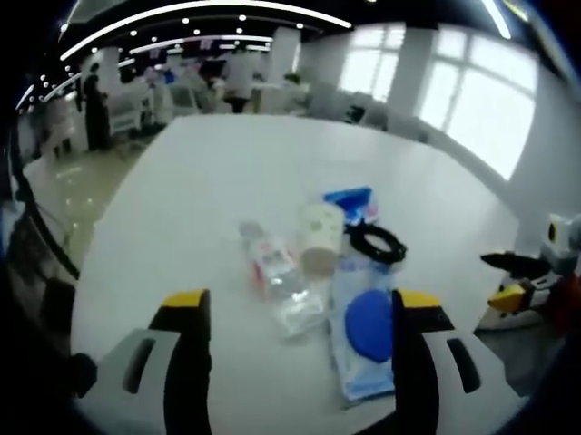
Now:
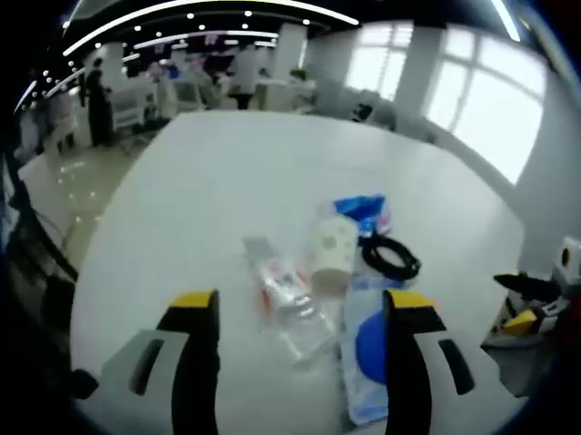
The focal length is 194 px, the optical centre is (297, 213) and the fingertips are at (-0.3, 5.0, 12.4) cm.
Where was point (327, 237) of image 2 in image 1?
[314, 221]
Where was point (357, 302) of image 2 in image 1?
[345, 282]
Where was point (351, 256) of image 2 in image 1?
[337, 238]
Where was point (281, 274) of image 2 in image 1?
[271, 250]
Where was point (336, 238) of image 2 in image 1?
[322, 222]
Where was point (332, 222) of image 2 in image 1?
[318, 207]
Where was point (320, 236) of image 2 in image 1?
[307, 220]
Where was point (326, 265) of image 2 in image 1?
[313, 244]
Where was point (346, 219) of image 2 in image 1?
[332, 206]
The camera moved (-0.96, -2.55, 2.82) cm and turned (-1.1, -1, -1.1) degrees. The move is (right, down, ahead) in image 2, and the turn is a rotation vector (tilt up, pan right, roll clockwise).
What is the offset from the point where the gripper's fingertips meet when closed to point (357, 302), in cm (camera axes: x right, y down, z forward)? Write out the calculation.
In image 1: (345, 282)
Lens distortion: too large to triangulate
Estimated depth ≈ 22.9 cm
Right of the camera ≈ 7.9 cm
Down from the camera ≈ 11.7 cm
From the fingertips = (right, down, depth) - fingertips = (7.9, 11.7, 22.9) - (-0.3, 5.0, 12.4) = (8.2, 6.7, 10.5) cm
Between the fingers? no
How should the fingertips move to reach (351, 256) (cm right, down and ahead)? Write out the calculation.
In image 1: (337, 238)
Lens distortion: too large to triangulate
Estimated depth ≈ 24.0 cm
Right of the camera ≈ 7.0 cm
Down from the camera ≈ 5.6 cm
From the fingertips = (right, down, depth) - fingertips = (7.0, 5.6, 24.0) - (-0.3, 5.0, 12.4) = (7.3, 0.6, 11.6) cm
Between the fingers? no
